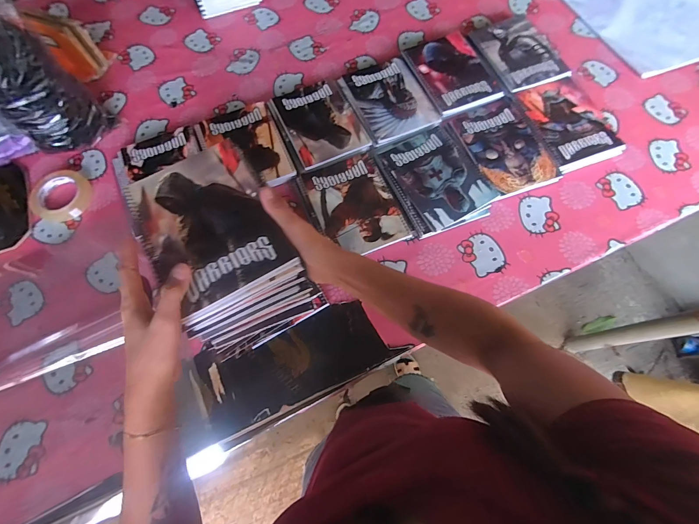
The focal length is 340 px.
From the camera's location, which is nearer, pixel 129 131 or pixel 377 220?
pixel 377 220

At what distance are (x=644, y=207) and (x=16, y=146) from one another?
4.345 ft

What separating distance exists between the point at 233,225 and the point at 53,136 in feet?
1.802

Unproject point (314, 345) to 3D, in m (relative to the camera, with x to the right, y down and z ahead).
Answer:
(-0.060, 0.143, 0.575)

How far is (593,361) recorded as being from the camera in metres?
1.497

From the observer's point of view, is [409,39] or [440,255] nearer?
[440,255]

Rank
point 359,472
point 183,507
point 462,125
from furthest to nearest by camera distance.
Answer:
point 462,125 > point 183,507 > point 359,472

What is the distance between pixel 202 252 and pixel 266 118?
436 millimetres

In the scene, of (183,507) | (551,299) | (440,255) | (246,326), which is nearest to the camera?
(183,507)

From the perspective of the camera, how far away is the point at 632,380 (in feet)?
3.986

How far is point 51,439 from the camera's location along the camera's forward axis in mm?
526

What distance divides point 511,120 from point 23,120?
950mm

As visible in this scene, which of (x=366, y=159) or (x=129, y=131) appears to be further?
(x=129, y=131)

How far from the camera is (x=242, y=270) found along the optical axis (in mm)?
388

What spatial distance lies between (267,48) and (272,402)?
0.811 meters

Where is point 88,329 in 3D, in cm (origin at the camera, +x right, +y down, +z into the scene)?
(-45.0, 11.6, 57.6)

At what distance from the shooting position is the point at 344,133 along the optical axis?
697mm

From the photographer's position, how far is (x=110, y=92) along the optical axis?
784 mm

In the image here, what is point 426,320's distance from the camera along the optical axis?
393 mm

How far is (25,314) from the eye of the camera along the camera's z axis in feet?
1.945

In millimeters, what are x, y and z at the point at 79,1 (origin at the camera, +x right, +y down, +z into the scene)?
(-740, -712, 903)

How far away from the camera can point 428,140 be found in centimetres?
69.0

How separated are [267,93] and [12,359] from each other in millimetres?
706
